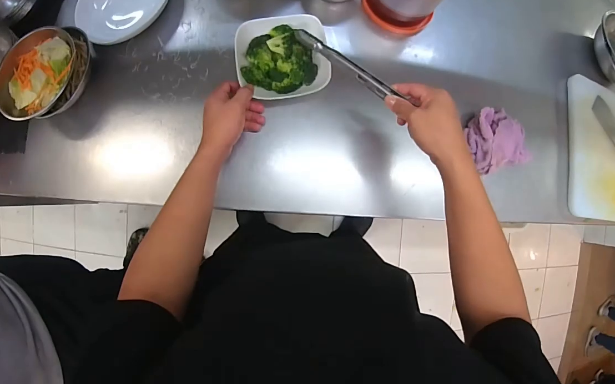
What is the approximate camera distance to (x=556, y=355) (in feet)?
5.263

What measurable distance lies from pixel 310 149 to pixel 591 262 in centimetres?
226.6

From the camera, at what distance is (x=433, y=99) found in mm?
383

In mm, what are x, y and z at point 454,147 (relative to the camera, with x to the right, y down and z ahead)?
(170, -53, 369)

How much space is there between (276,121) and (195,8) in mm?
279

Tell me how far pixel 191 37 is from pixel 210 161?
269mm

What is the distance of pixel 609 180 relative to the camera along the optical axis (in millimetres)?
600

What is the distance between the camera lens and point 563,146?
61.0cm

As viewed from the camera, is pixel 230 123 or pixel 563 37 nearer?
pixel 230 123

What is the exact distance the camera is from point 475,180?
36.9 centimetres

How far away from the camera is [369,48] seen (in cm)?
68.5

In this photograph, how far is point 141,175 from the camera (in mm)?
537

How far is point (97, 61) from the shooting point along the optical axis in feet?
1.731

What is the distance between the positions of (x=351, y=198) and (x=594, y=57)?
80.7cm

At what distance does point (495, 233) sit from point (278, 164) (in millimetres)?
352

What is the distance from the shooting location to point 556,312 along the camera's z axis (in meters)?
1.609

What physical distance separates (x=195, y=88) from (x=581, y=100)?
0.844 meters

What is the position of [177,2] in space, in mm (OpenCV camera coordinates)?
(-258, -362, 548)

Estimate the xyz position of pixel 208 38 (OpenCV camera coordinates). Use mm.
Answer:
(-183, -276, 554)
